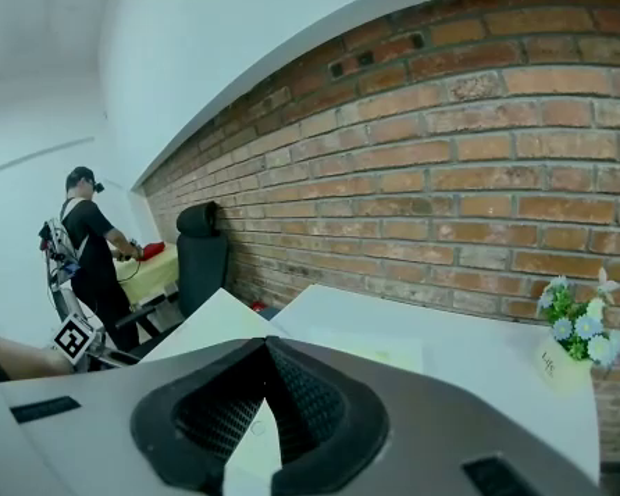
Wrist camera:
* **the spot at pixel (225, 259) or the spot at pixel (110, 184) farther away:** the spot at pixel (110, 184)
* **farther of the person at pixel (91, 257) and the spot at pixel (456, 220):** the person at pixel (91, 257)
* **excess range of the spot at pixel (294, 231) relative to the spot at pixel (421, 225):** 25.2cm
